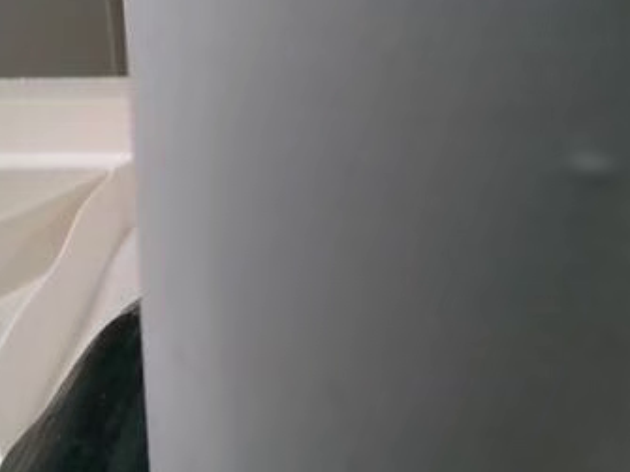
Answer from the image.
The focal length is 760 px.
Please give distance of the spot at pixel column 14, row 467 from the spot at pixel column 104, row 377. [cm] 1.0 cm
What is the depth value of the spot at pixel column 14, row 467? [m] 0.065 m
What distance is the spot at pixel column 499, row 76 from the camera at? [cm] 4.6 cm
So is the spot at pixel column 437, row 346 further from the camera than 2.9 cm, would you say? Yes
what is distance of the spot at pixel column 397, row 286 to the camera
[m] 0.051 m
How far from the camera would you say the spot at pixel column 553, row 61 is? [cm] 4.6 cm
